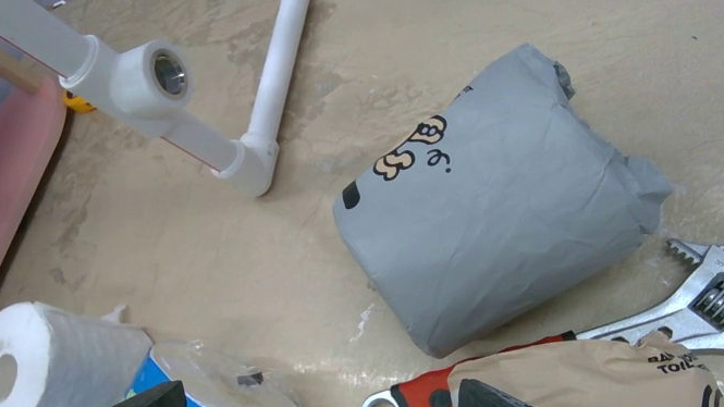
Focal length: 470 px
Which way should the wrist camera pan, left or right, to bring the bare white roll near (77, 354) to the middle of the image?

left

If the arm swaps the places of the bare white roll near (77, 354) and the grey-wrapped paper towel roll near (504, 204), which way does the grey-wrapped paper towel roll near (504, 204) travel in the image, right or left?

left

In a vertically flipped version of this photo, is the grey-wrapped paper towel roll near (504, 204) on the left or right?

right

A scanner reads this picture one horizontal line at a time, beginning with the top line. Which of the bare white roll near (77, 354) or the grey-wrapped paper towel roll near (504, 204) does it reach first?

the grey-wrapped paper towel roll

